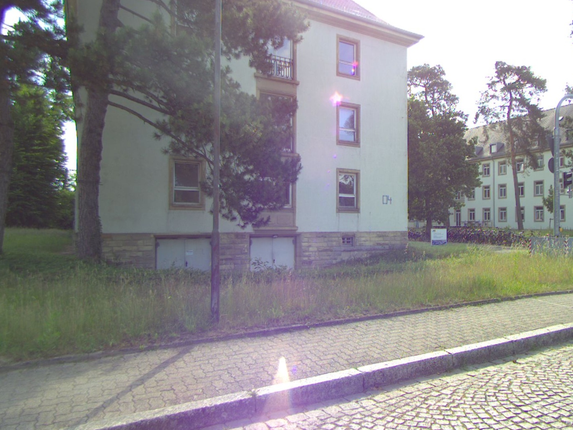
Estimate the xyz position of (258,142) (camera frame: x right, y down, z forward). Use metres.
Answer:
(-0.67, -1.74, 10.37)

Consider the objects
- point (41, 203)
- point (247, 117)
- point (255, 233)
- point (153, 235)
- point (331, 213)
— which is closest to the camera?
point (247, 117)

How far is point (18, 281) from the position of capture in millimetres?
7997

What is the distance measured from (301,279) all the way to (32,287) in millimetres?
4685

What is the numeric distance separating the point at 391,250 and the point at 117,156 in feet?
46.0

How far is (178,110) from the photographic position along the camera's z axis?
10086 millimetres

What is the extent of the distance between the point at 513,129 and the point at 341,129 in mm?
38636

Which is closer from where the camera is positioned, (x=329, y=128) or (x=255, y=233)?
(x=255, y=233)

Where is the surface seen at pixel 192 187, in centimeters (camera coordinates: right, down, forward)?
(-413, -120, 1864)

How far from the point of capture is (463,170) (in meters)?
34.4

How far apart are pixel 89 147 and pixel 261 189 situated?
571 centimetres

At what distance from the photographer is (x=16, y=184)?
44.2m

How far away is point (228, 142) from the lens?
30.3 ft

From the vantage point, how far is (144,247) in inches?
690

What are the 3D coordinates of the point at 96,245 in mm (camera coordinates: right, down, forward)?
(-5989, 934, 13587)

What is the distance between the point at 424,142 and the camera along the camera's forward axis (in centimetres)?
3428

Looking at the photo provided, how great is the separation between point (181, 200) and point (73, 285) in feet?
36.6

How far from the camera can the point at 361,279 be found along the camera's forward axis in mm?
8726

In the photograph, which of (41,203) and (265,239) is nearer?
(265,239)

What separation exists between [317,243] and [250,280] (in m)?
13.1

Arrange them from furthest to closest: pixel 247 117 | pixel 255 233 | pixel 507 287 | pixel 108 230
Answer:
pixel 255 233 > pixel 108 230 > pixel 247 117 > pixel 507 287

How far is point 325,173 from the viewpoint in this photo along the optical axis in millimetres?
21252

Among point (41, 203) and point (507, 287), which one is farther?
point (41, 203)
